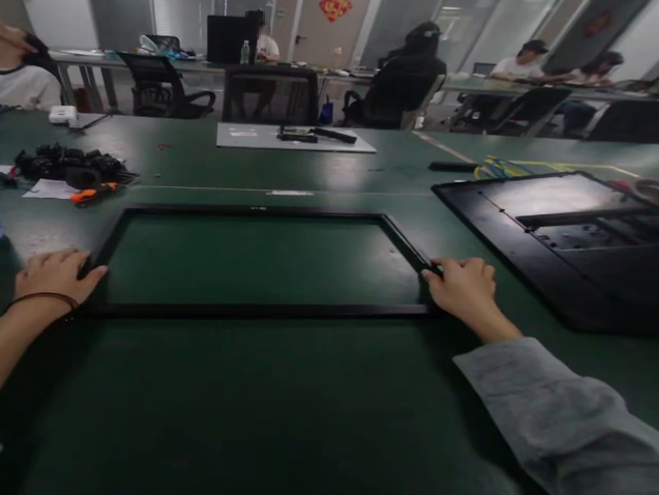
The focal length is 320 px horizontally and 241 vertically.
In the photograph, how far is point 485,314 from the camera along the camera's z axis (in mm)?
392

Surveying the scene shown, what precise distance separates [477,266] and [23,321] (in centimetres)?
51.9

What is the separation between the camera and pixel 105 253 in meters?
0.377

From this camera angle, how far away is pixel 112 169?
1.848 feet

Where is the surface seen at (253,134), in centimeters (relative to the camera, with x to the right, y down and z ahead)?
(-24.0, -47.4, 96.0)

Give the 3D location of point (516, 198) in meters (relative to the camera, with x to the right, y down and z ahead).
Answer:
(0.362, -0.139, 0.777)

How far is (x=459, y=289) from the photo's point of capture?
0.418m

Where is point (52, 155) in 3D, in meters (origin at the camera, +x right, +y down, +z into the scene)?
(-0.571, -0.255, 0.531)

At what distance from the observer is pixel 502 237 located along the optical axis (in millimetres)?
650

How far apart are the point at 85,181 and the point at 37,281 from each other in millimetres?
331

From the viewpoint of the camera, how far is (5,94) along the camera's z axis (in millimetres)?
1122

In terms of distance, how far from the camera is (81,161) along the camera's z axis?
1.796 ft

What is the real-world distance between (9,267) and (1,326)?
20.9cm

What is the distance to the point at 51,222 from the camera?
424mm

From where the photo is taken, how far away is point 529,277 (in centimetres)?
55.3

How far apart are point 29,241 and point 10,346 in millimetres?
275
